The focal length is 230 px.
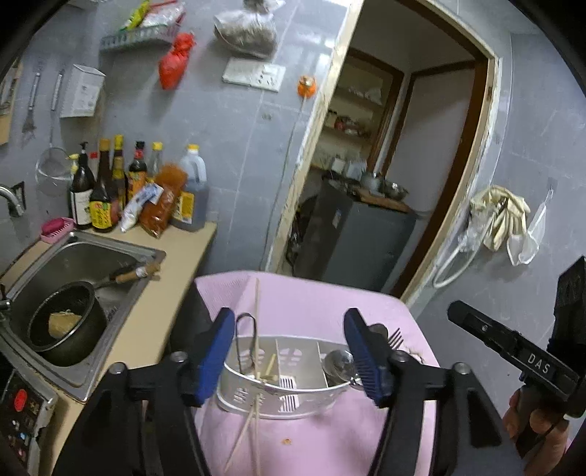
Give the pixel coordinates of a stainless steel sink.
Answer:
(84,256)

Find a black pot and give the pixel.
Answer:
[65, 329]

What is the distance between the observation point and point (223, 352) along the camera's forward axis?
0.099 m

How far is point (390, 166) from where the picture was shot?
1.649 metres

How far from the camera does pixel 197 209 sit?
615 mm

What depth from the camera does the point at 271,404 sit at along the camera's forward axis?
0.776 feet

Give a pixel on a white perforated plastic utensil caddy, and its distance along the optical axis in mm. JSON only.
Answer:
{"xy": [278, 403], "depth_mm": 234}

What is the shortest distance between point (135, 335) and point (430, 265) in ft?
3.625

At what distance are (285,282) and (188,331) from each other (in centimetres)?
73.3

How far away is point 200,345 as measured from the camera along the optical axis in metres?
0.088

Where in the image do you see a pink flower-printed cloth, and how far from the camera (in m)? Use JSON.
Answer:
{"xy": [312, 293], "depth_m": 0.519}

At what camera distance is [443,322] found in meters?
0.870

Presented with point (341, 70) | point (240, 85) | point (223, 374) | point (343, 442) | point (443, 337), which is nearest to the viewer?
point (223, 374)

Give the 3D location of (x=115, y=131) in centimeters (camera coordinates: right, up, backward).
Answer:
(-59.5, 42.4, -50.9)

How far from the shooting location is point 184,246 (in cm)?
56.4

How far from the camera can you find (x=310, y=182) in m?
1.958

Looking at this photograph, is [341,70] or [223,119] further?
[341,70]

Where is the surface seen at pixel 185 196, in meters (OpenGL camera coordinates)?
(-0.292, 0.167, -0.573)

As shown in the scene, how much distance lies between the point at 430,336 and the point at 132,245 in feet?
4.212

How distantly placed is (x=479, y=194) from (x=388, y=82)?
1.528 m

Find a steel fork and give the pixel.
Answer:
[394, 336]

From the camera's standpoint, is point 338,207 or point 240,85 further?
point 338,207
